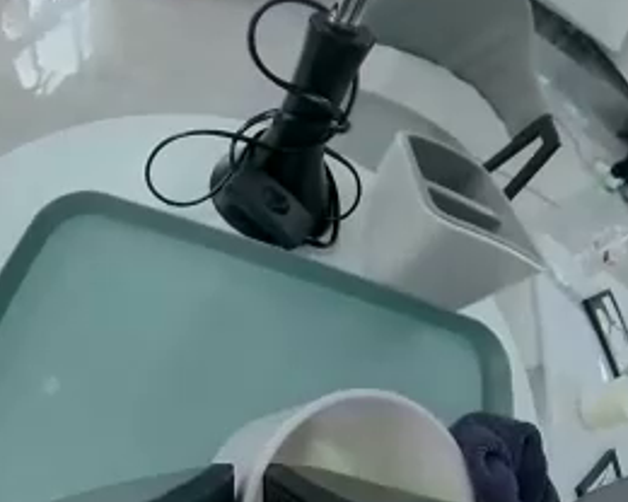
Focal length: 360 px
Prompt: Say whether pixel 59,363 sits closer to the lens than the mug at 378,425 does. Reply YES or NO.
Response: NO.

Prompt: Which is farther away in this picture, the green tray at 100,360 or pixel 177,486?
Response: The green tray at 100,360.

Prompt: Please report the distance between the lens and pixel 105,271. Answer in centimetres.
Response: 19.6 centimetres.

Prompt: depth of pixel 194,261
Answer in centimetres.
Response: 22.2 centimetres.

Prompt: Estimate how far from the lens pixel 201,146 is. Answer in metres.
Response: 0.278 metres.

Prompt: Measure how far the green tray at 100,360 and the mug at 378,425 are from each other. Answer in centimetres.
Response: 14.5 centimetres.

